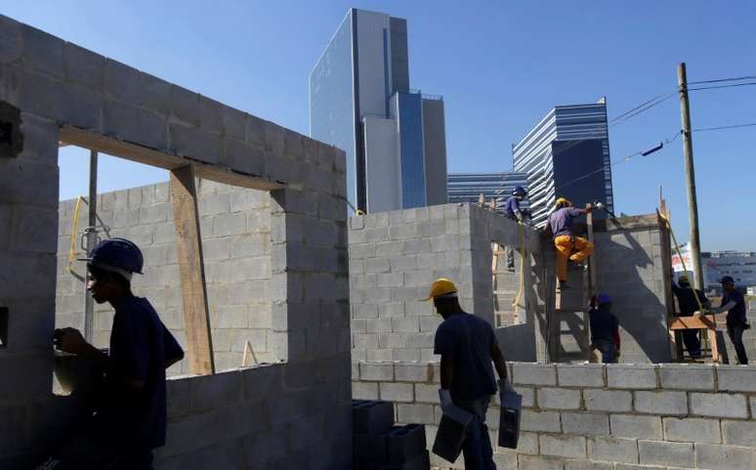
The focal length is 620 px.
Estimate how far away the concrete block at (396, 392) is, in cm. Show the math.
Opposite edges: (380, 392), (413, 392)
Actual size ~ 35.6 cm
Apparent size = 413 - 380 = 33 px
Depth = focal length * actual size / apparent size = 620 * 35.6 / 33 = 668.8 cm
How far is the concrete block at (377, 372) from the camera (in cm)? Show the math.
Opposite edges: (355, 370), (393, 370)
Actual size ~ 41.8 cm
Apparent size = 393 - 355 = 38 px
Depth = focal length * actual size / apparent size = 620 * 41.8 / 38 = 682.0 cm
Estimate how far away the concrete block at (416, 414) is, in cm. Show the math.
Opposite edges: (396, 413), (439, 415)
Actual size ~ 45.2 cm
Apparent size = sqrt((439 - 396)**2 + (415 - 413)**2) = 43 px
Depth = focal length * actual size / apparent size = 620 * 45.2 / 43 = 651.7 cm
